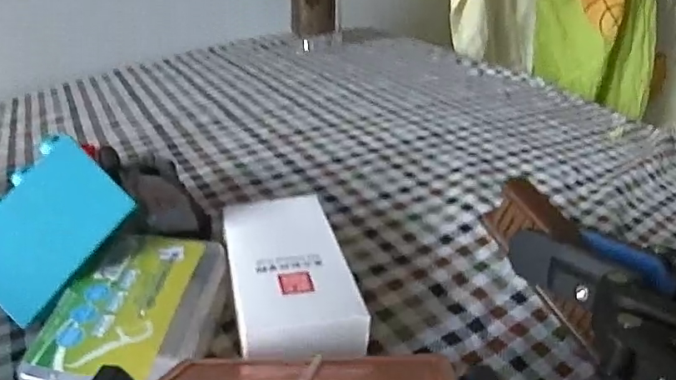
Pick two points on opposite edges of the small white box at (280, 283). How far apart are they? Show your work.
Real size ≈ 4.0 cm
Edge pixels: (232, 290), (350, 273)
Size in pixels = √((350 − 232)² + (290 − 273)²) = 119 px
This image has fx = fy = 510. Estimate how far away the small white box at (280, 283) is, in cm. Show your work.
Distance from the camera = focal length × real size / size in pixels = 510 × 4.0 / 119 = 17.1 cm
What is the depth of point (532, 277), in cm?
16.7
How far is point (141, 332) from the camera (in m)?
0.149
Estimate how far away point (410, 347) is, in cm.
17.7
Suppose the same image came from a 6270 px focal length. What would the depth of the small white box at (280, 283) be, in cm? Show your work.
Distance from the camera = focal length × real size / size in pixels = 6270 × 4.0 / 119 = 210.8 cm
